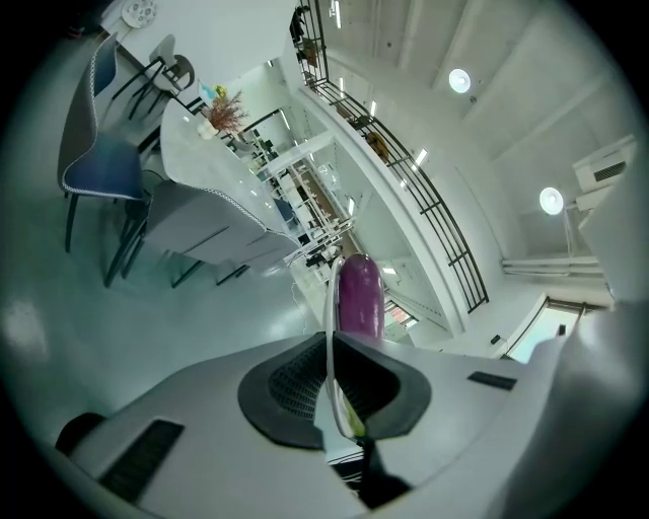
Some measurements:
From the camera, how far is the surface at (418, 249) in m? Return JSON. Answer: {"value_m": 2.80}
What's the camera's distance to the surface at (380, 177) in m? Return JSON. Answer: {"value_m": 2.94}
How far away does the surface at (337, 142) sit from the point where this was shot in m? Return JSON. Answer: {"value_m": 3.21}
